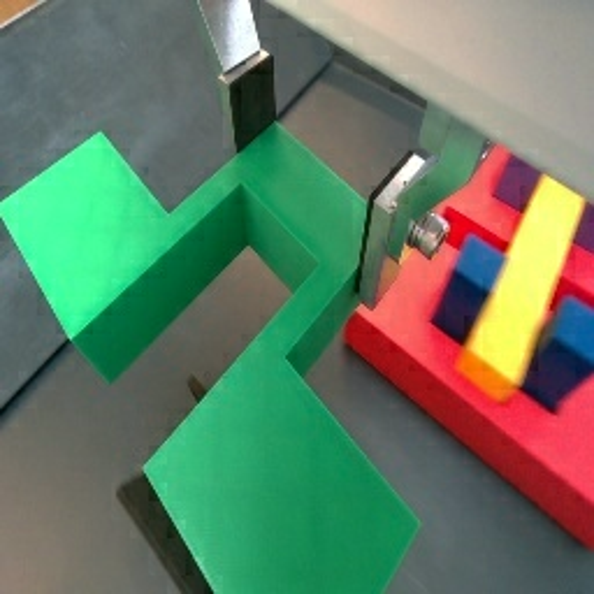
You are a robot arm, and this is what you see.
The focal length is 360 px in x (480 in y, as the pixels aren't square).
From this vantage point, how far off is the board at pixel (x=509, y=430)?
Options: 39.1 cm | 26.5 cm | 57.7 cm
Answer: 26.5 cm
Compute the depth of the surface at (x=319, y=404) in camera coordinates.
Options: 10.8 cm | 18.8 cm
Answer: 10.8 cm
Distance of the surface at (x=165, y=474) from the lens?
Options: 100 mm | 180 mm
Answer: 100 mm
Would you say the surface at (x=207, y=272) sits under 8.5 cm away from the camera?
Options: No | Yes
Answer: No
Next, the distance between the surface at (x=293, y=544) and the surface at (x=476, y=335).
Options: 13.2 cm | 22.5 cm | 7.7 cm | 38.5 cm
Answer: 22.5 cm
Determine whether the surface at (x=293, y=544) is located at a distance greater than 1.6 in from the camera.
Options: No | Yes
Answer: Yes
